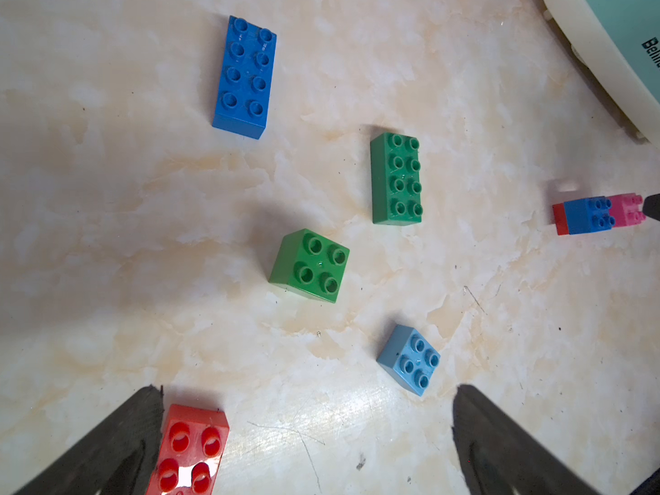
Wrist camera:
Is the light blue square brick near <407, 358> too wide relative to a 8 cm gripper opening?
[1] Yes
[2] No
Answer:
[2] No
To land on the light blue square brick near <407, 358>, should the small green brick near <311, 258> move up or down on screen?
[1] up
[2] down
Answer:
[2] down
